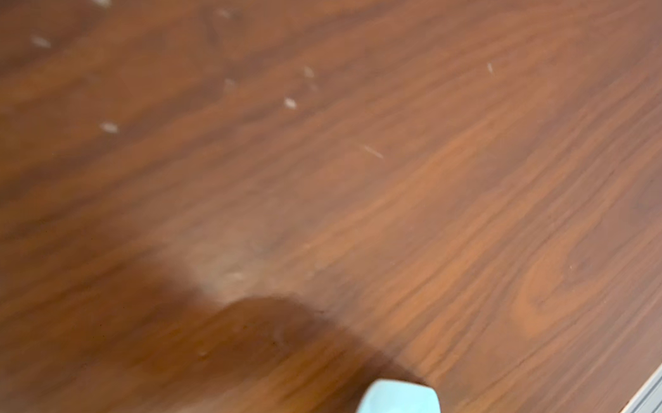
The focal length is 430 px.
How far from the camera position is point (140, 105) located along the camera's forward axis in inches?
3.39

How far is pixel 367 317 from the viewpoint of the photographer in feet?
0.43

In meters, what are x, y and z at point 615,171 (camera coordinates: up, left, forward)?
(0.013, -0.126, 0.194)

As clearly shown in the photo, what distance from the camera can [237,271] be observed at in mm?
104

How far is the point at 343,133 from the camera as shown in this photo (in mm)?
112

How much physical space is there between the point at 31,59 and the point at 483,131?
119mm

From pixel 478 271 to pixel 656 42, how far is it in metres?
0.12

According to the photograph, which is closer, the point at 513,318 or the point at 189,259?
the point at 189,259

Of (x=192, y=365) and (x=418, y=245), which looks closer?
(x=192, y=365)

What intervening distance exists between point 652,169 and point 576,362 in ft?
0.32

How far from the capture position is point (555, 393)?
21.0 cm

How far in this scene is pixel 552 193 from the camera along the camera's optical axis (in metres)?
0.17

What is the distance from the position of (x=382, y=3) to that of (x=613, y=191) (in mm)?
149

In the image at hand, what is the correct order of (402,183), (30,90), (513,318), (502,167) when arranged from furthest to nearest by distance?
(513,318), (502,167), (402,183), (30,90)

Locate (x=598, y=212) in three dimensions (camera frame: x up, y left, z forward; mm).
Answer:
(-3, -120, 194)

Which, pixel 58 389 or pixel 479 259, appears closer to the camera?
pixel 58 389

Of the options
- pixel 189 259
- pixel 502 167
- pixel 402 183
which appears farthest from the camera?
pixel 502 167

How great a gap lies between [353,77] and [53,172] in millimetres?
69

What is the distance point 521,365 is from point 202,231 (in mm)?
158

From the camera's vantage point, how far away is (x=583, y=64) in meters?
0.16

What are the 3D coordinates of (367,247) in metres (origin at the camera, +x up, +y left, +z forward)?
(-0.012, -0.011, 0.125)

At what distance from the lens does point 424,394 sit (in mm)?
136

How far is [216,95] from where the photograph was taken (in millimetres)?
94
